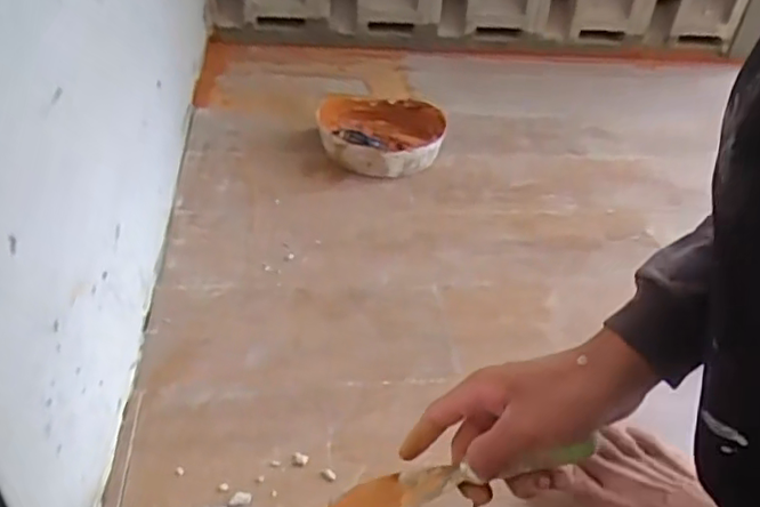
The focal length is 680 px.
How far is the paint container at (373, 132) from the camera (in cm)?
97.3
